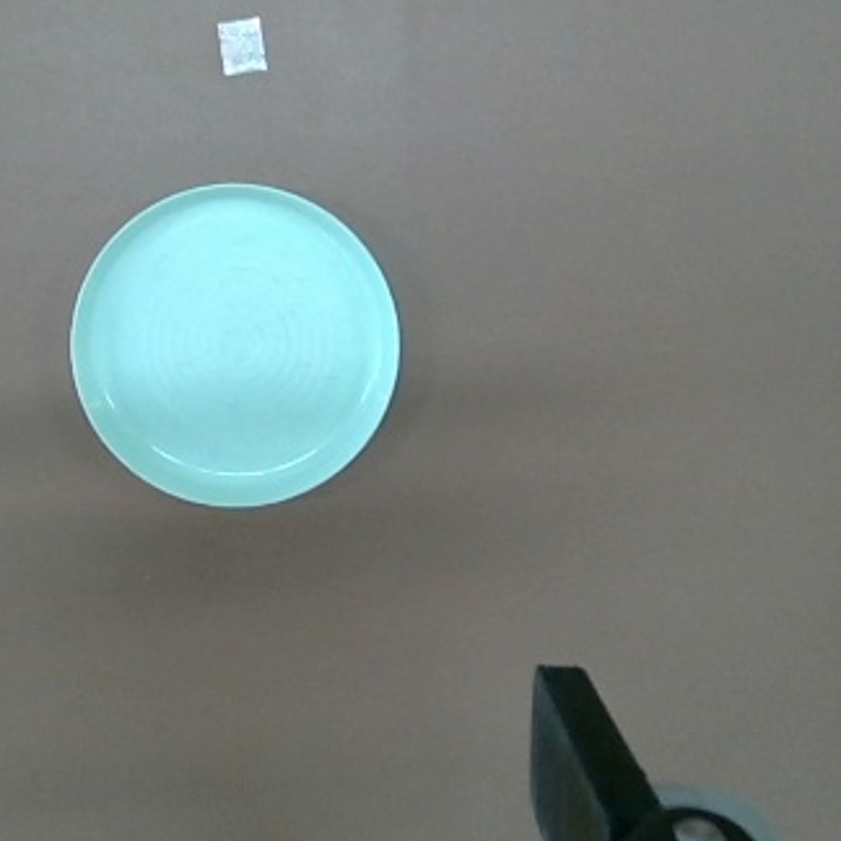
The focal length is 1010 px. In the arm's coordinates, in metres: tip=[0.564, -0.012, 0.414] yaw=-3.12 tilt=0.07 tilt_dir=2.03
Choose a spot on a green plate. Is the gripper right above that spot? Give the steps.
Green plate: pixel (240, 343)
Spot straight below the gripper: (266, 308)
Gap right in the picture ≈ -0.016 m
Gap up in the picture ≈ -0.021 m
Picture right, in the arm's axes = (cos(yaw), sin(yaw)) = (cos(-3.12), sin(-3.12)) = (-1.000, -0.022)
Picture up, in the arm's axes = (-sin(yaw), cos(yaw)) = (0.022, -1.000)
Move = gap right × picture right + gap up × picture up = -0.016 × (-1.000, -0.022) + (-0.021) × (0.022, -1.000) = (0.016, 0.021) m
Goal = tip + move = (0.564, -0.012) + (0.016, 0.021) = (0.580, 0.009) m
Distance to move = √(0.016² + 0.021²) = 0.026 m
Lined up (within 0.02 m)? 0.026 ≥ 0.02, so no
